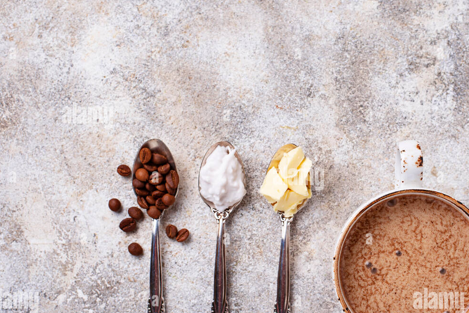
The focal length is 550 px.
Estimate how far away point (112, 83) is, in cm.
35.3
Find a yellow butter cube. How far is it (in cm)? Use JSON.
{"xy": [301, 179], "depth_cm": 33.0}
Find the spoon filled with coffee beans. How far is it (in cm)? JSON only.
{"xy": [156, 202], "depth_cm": 34.2}
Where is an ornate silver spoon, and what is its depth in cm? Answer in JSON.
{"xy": [220, 278], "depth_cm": 34.3}
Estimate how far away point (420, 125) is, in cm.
35.1
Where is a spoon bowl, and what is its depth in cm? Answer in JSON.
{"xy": [157, 149], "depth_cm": 34.6}
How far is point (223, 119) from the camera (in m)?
0.352
